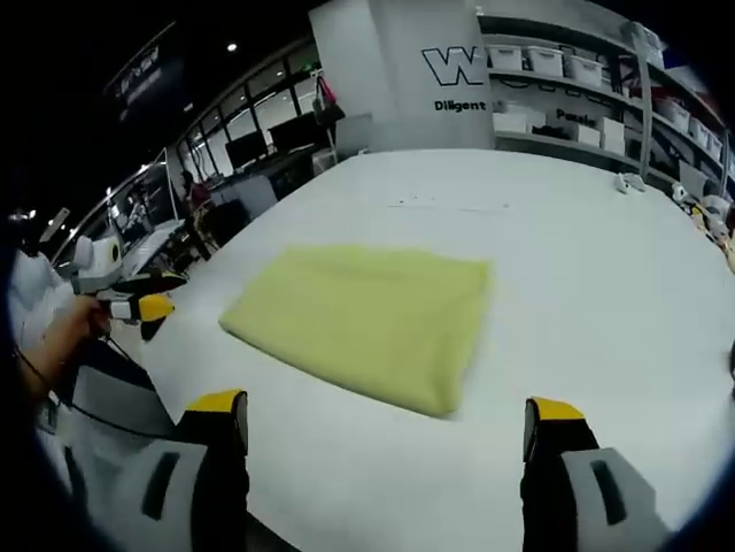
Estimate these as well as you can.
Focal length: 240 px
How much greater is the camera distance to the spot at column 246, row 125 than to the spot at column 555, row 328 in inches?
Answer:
approximately 114.9 inches
